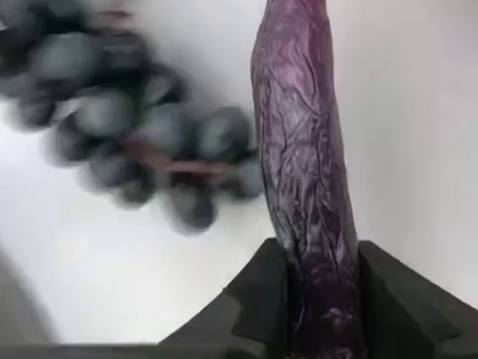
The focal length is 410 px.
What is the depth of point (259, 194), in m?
0.145
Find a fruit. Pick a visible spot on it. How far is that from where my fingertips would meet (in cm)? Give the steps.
Where the fingertips would meet: pixel (320, 262), depth: about 11.0 cm
Fruit: pixel (224, 129), depth: about 12.7 cm
Forward = object depth - fingertip depth = 12.7 - 11.0 = 1.7 cm
Right of the fingertips: about -2.8 cm
Down from the fingertips: about -3.8 cm
Straight-line distance = sqrt(forward^2 + right^2 + down^2) = sqrt(1.7^2 + (-2.8)^2 + (-3.8)^2) = 5.0 cm
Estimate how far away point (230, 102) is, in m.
0.153
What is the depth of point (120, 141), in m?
0.133
